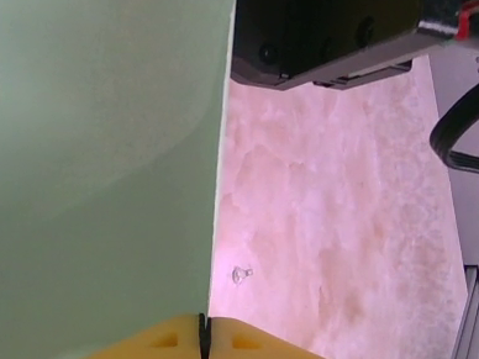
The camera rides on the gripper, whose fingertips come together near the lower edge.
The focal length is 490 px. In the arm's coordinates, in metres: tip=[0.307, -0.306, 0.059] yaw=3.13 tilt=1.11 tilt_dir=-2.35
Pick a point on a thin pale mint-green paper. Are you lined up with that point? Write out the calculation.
Thin pale mint-green paper: pixel (21, 28)
Where the gripper would land if it went straight down: (72, 331)
Error right in the picture ≈ -0.024 m
Error up in the picture ≈ 0.068 m
Picture right, in the arm's axes = (cos(yaw), sin(yaw)) = (cos(3.13), sin(3.13)) = (-1.000, 0.012)
Picture up, in the arm's axes = (-sin(yaw), cos(yaw)) = (-0.012, -1.000)
Move = error right × picture right + error up × picture up = -0.024 × (-1.000, 0.012) + 0.068 × (-0.012, -1.000) = (0.023, -0.068) m
New position = tip + move = (0.307, -0.306) + (0.023, -0.068) = (0.330, -0.374) m
Distance to move = √(0.023² + (-0.068)²) = 0.072 m
Lined up (within 0.02 m)? 0.072 ≥ 0.02, so no
